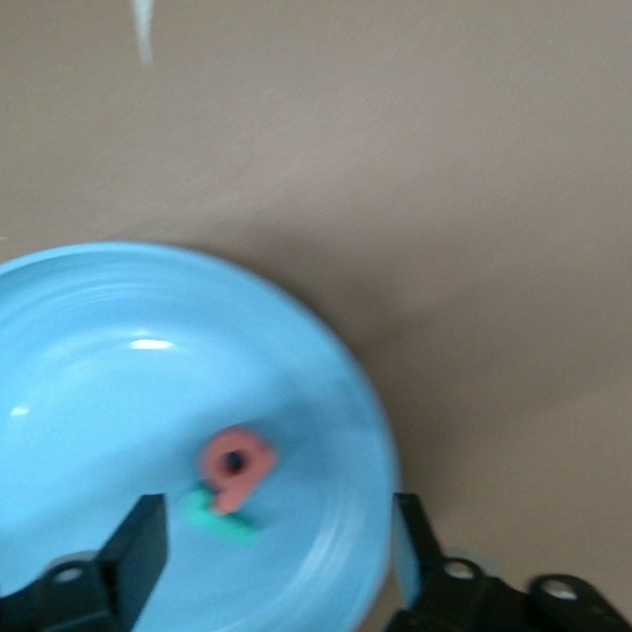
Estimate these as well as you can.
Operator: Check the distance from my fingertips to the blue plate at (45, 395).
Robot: About 109 mm.
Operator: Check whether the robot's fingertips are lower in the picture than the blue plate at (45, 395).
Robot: Yes.
